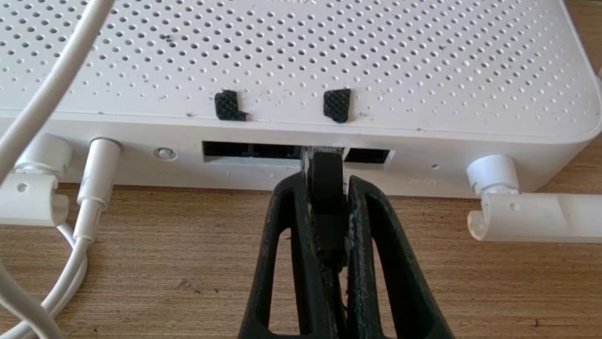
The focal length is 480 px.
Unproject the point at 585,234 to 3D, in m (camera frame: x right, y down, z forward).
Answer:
(0.079, 0.018, 0.137)

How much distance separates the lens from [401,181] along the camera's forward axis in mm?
153

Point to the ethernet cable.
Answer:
[324, 195]

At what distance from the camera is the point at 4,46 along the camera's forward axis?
0.451 feet

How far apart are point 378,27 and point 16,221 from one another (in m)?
0.117

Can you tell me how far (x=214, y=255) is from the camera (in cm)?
14.6

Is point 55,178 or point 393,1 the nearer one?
point 55,178

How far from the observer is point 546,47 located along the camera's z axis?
15.5 cm

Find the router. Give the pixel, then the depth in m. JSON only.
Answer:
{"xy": [270, 35], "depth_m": 0.147}

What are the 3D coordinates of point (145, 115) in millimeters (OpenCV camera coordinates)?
(-42, -14, 129)

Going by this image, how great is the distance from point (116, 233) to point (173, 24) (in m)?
0.066

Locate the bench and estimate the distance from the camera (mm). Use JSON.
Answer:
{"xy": [551, 324], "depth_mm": 144}

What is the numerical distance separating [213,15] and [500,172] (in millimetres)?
96

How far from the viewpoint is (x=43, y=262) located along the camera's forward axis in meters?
0.139

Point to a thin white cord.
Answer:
(25,117)

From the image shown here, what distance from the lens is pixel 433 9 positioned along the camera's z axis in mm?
160

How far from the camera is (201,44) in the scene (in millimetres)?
143

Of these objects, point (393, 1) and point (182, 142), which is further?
point (393, 1)

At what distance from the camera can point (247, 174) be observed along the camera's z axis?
0.149 m

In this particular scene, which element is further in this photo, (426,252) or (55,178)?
(426,252)

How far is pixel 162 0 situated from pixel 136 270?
83 millimetres
